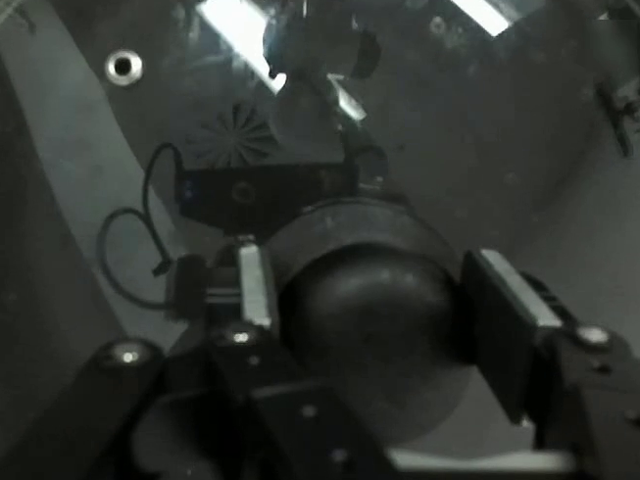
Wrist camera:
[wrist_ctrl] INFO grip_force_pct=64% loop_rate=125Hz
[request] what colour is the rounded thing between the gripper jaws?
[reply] It's black or very dark grey.
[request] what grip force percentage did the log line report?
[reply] The log line reported a grip force of 64%.
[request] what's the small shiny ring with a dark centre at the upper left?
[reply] It looks like a metal-rimmed vent hole.
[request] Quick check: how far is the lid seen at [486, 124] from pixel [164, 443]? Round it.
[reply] 0.14 m
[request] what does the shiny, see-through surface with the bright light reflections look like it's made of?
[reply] Glass, by the look of it
